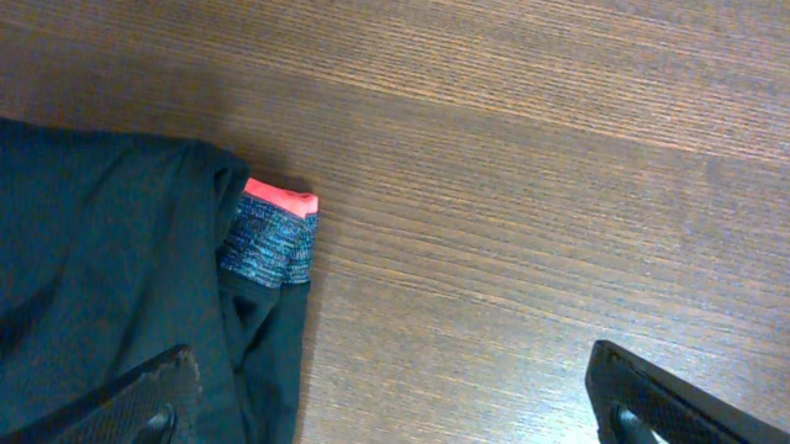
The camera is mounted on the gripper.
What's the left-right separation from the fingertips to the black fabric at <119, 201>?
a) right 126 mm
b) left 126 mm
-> b
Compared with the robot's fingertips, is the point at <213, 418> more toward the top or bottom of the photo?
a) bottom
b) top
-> a
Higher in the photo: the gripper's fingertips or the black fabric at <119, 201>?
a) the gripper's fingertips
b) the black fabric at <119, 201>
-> b
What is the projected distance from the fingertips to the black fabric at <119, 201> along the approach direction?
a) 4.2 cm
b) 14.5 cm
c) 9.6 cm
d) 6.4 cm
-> c
